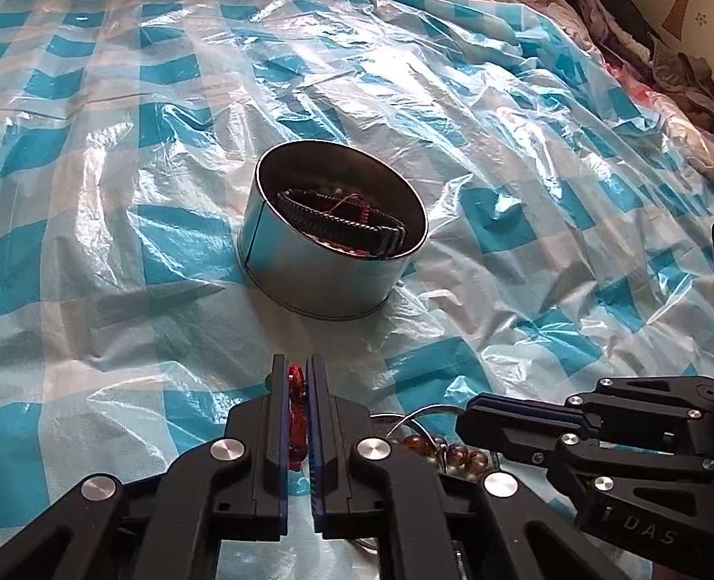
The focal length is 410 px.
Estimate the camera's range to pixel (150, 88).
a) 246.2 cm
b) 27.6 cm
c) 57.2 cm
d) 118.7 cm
b
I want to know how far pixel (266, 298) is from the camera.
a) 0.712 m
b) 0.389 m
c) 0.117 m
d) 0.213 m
d
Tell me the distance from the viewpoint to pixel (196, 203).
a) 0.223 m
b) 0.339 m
a
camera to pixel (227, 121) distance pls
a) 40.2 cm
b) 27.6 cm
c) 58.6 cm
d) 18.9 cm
b
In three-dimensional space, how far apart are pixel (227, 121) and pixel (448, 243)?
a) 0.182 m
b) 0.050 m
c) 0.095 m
a
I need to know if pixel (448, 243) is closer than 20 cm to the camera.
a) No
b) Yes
a
